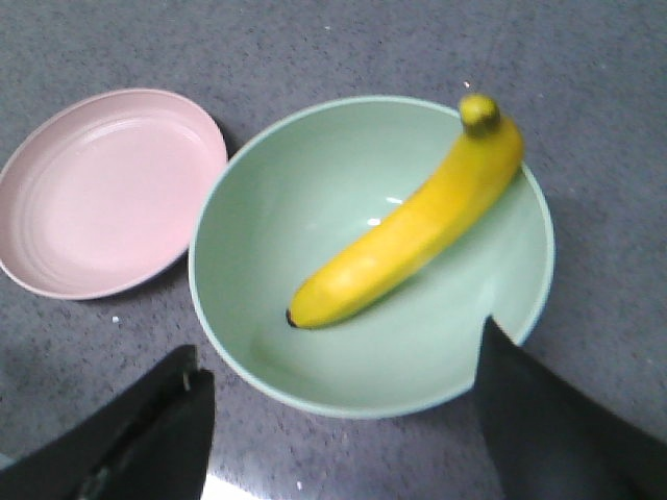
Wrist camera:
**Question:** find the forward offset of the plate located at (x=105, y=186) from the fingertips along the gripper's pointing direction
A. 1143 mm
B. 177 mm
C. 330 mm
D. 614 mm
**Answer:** C.

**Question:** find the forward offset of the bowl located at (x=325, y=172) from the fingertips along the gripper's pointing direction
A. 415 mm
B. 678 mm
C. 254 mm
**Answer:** C.

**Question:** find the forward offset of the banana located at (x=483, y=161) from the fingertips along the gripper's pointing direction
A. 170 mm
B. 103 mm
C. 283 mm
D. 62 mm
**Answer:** A.

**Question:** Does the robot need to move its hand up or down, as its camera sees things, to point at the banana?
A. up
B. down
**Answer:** A.

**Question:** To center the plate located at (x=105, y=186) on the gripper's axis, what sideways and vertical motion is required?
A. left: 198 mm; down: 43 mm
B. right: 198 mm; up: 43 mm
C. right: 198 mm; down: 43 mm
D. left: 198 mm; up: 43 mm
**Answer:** A.

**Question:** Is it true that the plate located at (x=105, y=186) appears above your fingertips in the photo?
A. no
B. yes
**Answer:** B.

